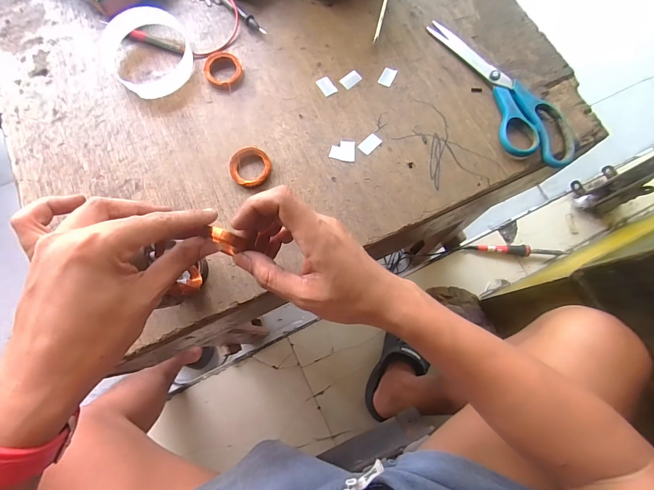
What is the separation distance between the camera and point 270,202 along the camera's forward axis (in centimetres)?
23.1

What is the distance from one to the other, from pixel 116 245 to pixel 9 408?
10.2cm

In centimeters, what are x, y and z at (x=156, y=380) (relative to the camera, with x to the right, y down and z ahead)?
(-33.9, 27.0, 65.1)

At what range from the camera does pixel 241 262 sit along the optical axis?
10.13 inches

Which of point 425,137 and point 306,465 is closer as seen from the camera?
point 425,137

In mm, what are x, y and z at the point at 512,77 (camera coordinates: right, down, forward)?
(222, -201, 393)

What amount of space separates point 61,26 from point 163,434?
0.773 m

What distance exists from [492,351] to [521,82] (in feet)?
1.073

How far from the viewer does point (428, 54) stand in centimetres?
40.8

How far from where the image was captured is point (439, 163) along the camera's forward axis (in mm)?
367

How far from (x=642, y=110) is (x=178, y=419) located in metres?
1.818

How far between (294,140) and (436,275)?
58.8cm

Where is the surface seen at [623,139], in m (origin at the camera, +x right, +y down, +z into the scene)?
(1.164, -0.414, 1.286)

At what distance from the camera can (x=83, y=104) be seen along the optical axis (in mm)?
388

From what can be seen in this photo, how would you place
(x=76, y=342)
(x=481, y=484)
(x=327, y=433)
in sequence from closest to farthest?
1. (x=76, y=342)
2. (x=481, y=484)
3. (x=327, y=433)

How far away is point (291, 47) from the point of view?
410 millimetres

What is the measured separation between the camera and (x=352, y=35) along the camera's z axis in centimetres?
41.7

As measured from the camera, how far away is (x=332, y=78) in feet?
1.304

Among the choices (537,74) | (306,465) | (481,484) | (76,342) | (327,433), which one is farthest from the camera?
(327,433)

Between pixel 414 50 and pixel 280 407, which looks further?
pixel 280 407

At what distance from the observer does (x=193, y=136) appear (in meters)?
0.377

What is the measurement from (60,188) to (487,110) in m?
0.492

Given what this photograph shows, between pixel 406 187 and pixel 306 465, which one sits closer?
pixel 406 187
